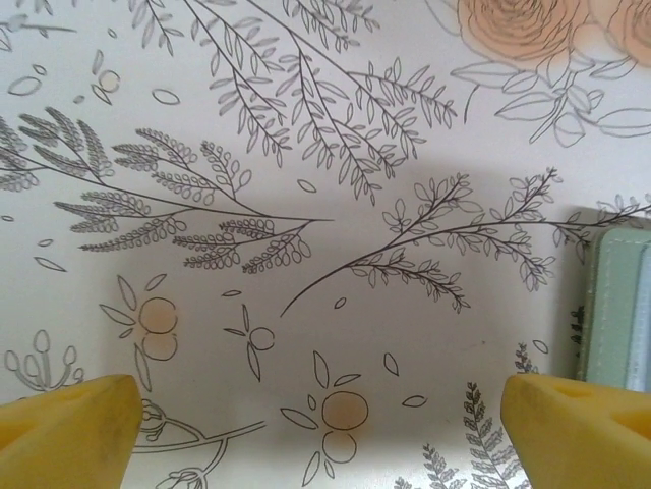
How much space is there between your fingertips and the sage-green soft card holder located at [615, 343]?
0.081 meters from the fingertips.

